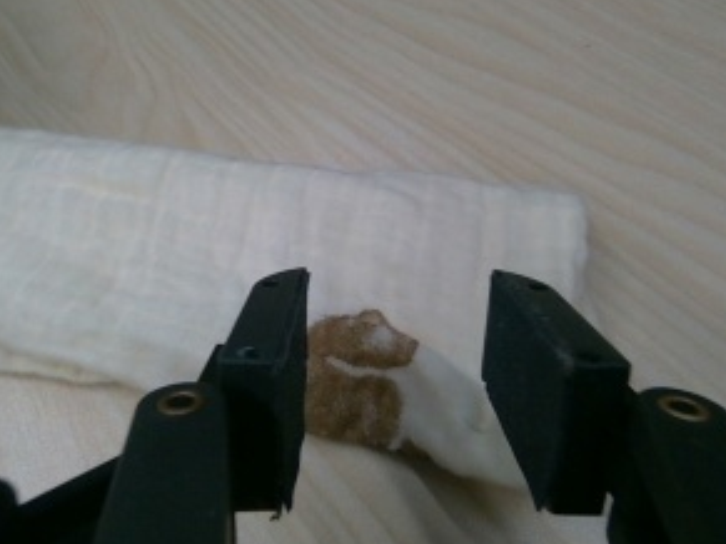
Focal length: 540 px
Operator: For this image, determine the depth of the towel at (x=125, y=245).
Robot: 16.1 cm
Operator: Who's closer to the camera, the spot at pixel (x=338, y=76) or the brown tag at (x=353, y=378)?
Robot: the brown tag at (x=353, y=378)
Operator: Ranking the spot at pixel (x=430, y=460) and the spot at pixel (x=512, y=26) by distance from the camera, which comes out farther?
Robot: the spot at pixel (x=512, y=26)
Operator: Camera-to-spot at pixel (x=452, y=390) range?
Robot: 12.6 cm
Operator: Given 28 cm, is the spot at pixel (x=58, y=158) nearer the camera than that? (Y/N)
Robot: Y
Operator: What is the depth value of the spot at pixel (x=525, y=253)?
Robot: 14.1 cm
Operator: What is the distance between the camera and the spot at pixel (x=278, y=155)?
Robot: 17.8 cm
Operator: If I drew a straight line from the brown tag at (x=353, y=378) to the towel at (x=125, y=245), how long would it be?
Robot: 8.2 cm
